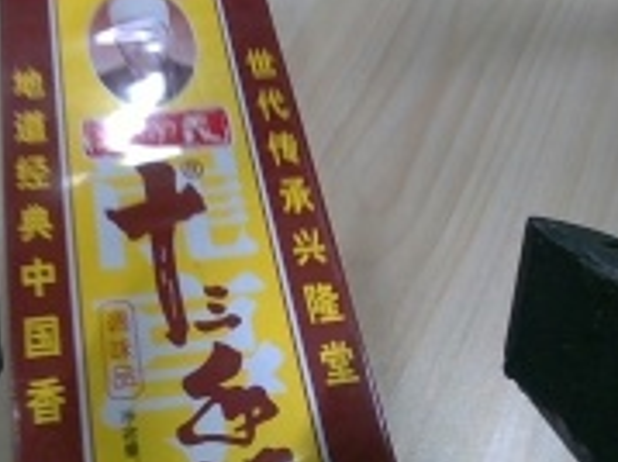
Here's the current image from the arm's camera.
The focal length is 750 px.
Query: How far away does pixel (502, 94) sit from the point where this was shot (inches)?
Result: 7.7
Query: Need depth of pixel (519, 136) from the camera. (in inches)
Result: 7.5
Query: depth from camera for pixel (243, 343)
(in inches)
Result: 4.9
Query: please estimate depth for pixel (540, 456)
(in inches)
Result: 5.9
